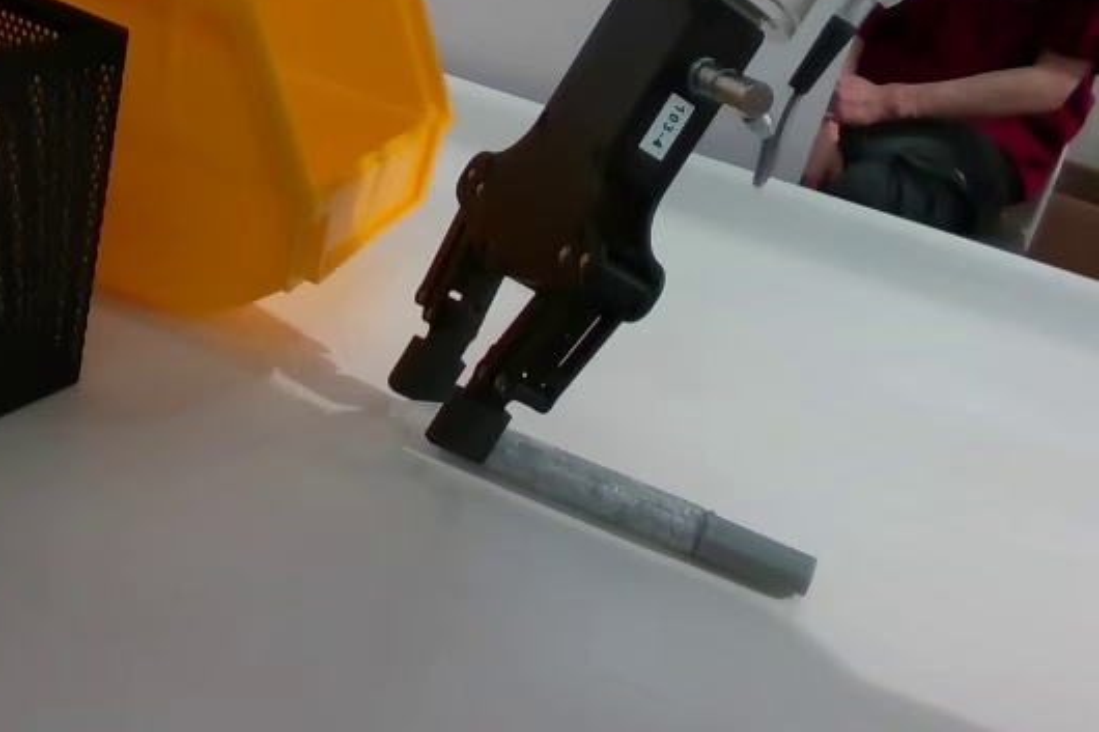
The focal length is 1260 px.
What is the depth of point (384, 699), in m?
0.285
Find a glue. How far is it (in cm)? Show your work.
Pixel: (643, 498)
Opposite edges: (493, 452), (809, 583)
Apparent size = sqrt((809 - 493)**2 + (583 - 452)**2) = 342 px
True size ~ 9.6 cm
Depth = focal length * true size / apparent size = 1260 * 9.6 / 342 = 35.4 cm
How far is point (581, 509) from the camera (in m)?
0.372
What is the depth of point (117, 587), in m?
0.298
